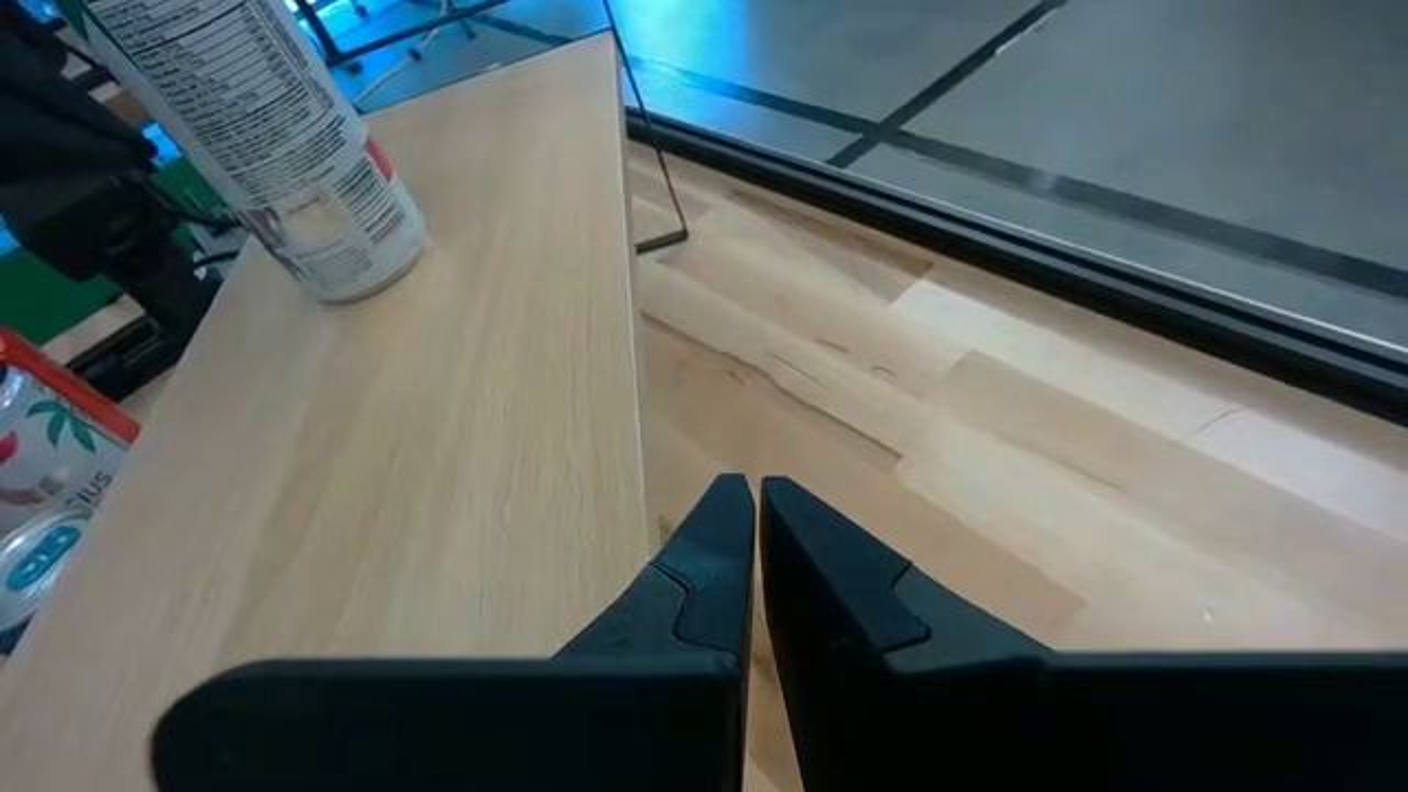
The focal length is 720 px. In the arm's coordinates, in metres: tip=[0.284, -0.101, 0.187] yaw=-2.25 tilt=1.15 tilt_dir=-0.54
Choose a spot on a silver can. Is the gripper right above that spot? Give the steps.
Silver can: at (60, 454)
Spot straight below the gripper: (821, 636)
Error right in the picture: about -0.331 m
Error up in the picture: about 0.135 m
Picture right, in the arm's axes = (cos(yaw), sin(yaw)) = (cos(-2.25), sin(-2.25)) = (-0.628, -0.778)
Picture up, in the arm's axes = (-sin(yaw), cos(yaw)) = (0.778, -0.628)
Move = error right * picture right + error up * picture up = -0.331 * (-0.628, -0.778) + 0.135 * (0.778, -0.628) = (0.313, 0.173) m
New position = tip + move = (0.284, -0.101) + (0.313, 0.173) = (0.597, 0.072) m
Length of the move = sqrt(0.313^2 + 0.173^2) = 0.358 m
Lined up (within 0.02 m)? 0.358 >= 0.02, so no
